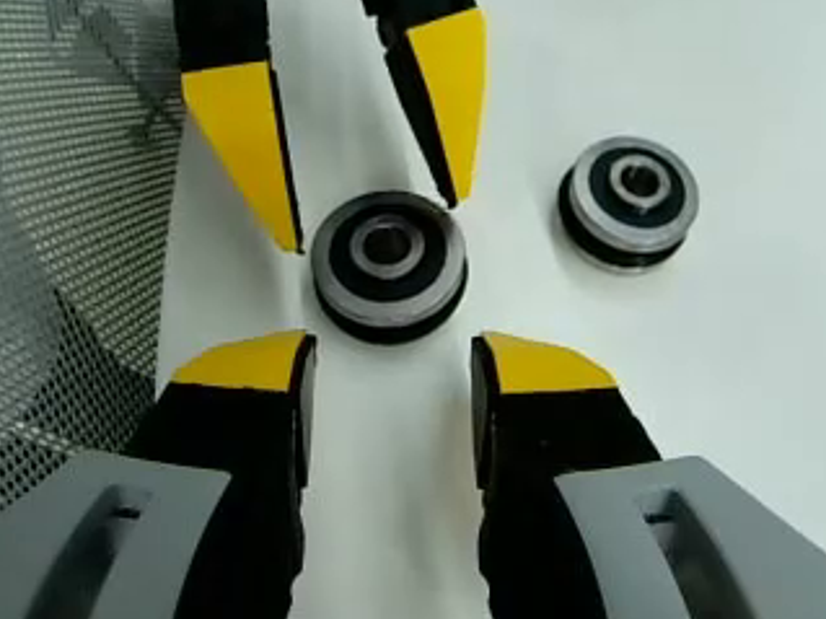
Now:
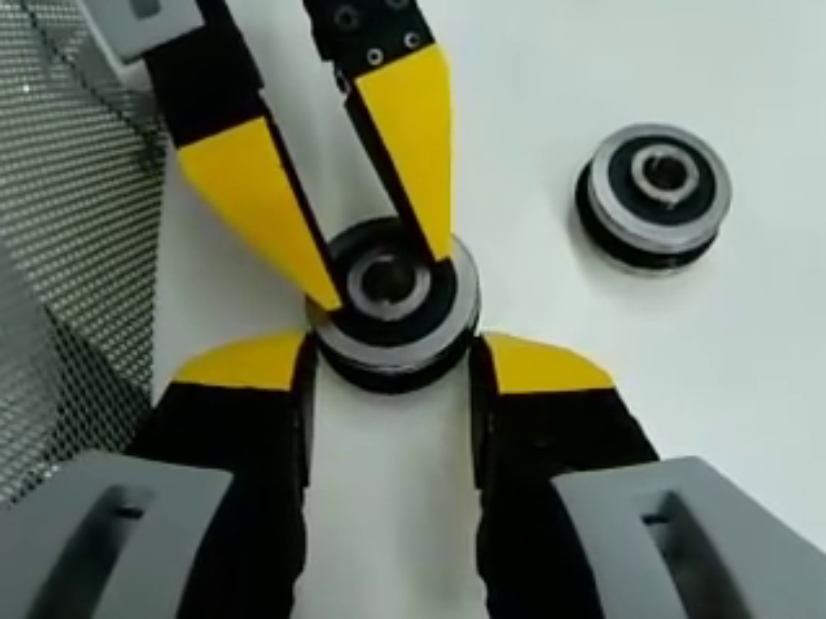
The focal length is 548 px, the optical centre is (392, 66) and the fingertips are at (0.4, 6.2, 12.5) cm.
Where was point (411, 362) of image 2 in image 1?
[402, 316]
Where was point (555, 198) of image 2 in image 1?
[539, 196]
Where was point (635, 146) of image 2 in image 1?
[615, 155]
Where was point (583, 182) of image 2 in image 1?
[566, 184]
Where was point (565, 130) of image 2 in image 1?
[557, 130]
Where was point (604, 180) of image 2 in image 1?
[585, 184]
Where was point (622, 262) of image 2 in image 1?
[596, 259]
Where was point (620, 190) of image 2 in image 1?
[598, 194]
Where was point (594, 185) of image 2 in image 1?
[575, 187]
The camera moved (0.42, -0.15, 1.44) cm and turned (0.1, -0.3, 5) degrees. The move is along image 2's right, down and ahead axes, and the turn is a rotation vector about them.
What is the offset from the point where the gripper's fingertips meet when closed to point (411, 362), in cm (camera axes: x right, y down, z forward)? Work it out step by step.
In image 1: (402, 316)
Lens distortion: too large to triangulate
Depth by eye: about 10.7 cm
Right of the camera: about 0.4 cm
Down from the camera: about 6.4 cm
From the fingertips = (right, down, depth) - fingertips = (0.4, 6.4, 10.7) - (0.4, 6.2, 12.5) = (0.0, 0.2, -1.8) cm
Between the fingers? yes
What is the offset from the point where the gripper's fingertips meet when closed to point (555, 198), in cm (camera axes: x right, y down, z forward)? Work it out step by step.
In image 1: (539, 196)
Lens distortion: too large to triangulate
Depth by eye: about 15.4 cm
Right of the camera: about 4.8 cm
Down from the camera: about 3.9 cm
From the fingertips = (right, down, depth) - fingertips = (4.8, 3.9, 15.4) - (0.4, 6.2, 12.5) = (4.4, -2.3, 2.9) cm
Between the fingers? no
